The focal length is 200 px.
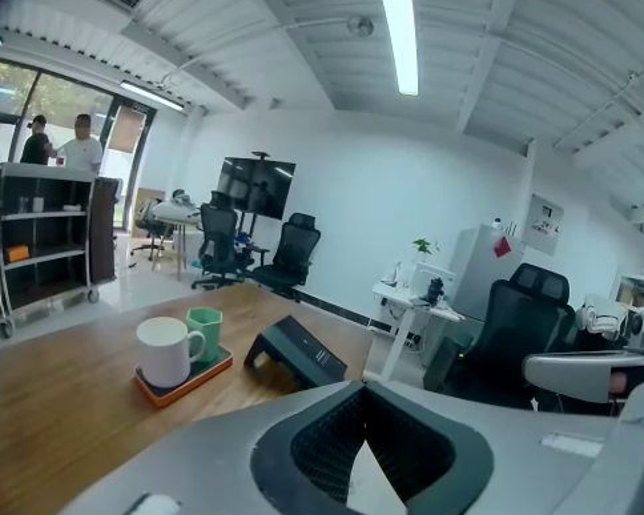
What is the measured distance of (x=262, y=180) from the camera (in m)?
2.200

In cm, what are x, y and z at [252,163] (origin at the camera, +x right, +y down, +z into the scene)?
(-83.0, -110.5, 224.8)

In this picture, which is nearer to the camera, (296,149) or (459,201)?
(459,201)

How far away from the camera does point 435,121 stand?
1.815m

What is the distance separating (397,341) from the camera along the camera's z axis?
47.35 inches

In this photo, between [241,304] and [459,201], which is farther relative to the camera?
[459,201]

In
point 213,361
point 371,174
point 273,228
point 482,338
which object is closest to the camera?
point 213,361

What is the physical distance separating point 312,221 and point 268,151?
1.266m

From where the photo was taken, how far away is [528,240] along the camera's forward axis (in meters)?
1.322

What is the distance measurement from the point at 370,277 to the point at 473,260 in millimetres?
1044

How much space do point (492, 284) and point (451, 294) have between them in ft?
2.059

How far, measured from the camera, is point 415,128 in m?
1.895

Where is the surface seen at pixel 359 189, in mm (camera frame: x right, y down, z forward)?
(401, -750, 2126)

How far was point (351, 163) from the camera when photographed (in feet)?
7.073

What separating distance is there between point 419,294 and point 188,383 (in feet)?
4.124

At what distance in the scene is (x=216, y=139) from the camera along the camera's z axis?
294.2 cm

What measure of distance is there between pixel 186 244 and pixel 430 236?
2885 mm

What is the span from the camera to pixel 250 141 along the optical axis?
266.8cm

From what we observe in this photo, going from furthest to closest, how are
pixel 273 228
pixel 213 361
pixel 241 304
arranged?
pixel 273 228 → pixel 241 304 → pixel 213 361

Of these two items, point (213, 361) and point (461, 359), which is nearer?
point (213, 361)

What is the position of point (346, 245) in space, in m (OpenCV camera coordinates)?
(0.267, -0.133, 2.185)

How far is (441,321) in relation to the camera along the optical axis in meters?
1.447

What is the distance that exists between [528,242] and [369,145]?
196.0cm
